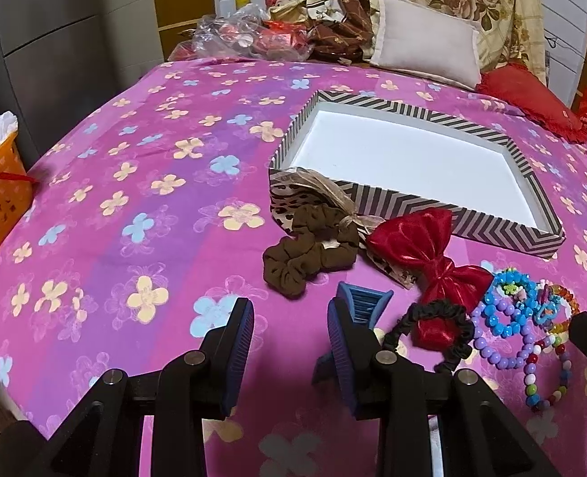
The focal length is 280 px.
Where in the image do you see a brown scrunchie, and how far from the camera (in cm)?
(305,254), 20.2 cm

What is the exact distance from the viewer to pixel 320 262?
0.20m

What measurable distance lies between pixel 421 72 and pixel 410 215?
2.673 ft

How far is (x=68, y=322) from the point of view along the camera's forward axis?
0.18 meters

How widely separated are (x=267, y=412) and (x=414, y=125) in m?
0.41

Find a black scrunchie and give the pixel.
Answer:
(435, 328)

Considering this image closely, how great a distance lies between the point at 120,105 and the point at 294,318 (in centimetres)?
61.6

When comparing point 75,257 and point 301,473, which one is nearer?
point 301,473

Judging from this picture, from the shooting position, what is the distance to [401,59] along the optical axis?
725mm

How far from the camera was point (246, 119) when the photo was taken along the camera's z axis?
15.86 inches

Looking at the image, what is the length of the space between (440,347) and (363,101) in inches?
13.96

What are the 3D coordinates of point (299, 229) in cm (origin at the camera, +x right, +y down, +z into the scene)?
(0.5, -0.7, 21.8)

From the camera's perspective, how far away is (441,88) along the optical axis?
21.33 inches

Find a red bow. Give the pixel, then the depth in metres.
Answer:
[426,252], 0.187 metres

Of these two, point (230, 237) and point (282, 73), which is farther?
point (282, 73)

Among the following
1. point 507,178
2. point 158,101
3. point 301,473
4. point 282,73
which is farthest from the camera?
point 282,73

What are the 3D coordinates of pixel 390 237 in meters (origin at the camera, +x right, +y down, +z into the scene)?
(0.070, -0.001, 0.191)

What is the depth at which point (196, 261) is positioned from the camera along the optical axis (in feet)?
0.74

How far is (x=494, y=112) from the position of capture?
472 millimetres

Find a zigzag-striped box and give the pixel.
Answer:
(440, 202)

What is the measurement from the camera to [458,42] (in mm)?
668
